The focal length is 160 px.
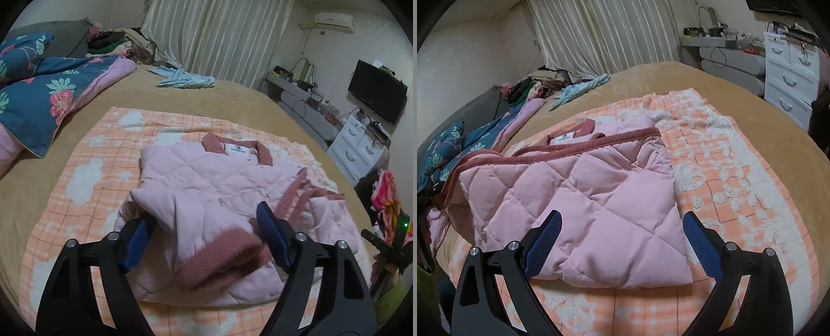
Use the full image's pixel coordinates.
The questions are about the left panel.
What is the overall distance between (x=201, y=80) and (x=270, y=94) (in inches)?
85.73

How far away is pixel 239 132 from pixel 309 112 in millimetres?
1594

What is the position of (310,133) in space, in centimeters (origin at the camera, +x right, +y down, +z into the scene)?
(124.2, -37.5, 157.6)

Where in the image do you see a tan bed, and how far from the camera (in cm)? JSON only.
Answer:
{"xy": [232, 95], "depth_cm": 111.7}

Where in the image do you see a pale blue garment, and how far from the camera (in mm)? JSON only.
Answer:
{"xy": [186, 79], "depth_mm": 997}

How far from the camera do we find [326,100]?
65.45 inches

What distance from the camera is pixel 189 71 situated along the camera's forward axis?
232.0 cm

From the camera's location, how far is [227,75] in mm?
2444

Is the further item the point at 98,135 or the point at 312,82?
the point at 312,82

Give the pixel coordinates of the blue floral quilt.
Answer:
(38, 98)

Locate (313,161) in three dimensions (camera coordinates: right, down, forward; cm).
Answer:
(53.2, -1.4, 66.3)

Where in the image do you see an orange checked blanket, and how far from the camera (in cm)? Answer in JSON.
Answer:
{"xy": [85, 180], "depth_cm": 30.2}

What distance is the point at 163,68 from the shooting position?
1.212 metres

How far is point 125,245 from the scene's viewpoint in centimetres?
6.9

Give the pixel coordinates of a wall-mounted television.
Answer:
(377,90)

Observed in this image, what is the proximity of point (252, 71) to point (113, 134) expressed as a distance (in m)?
2.756

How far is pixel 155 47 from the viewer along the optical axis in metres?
1.868

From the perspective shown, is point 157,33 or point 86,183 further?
point 157,33

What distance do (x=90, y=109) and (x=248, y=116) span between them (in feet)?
2.661

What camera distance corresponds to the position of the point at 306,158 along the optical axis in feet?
2.154

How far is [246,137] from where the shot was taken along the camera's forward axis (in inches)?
24.62

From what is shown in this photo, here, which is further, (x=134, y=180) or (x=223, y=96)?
(x=223, y=96)

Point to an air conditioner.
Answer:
[333,20]
